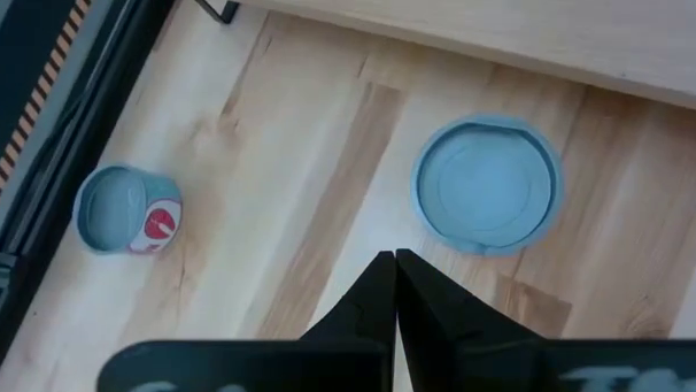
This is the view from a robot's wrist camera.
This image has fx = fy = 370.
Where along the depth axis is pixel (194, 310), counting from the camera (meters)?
The depth is 0.261 meters.

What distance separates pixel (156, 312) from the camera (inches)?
10.6 inches, roughly.

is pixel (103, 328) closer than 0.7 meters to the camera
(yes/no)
yes

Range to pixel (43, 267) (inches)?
Maybe 12.1 inches.

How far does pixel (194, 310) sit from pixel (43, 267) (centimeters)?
That's roughly 15.0 centimeters.

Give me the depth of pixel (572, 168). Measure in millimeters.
Maybe 205 millimeters.

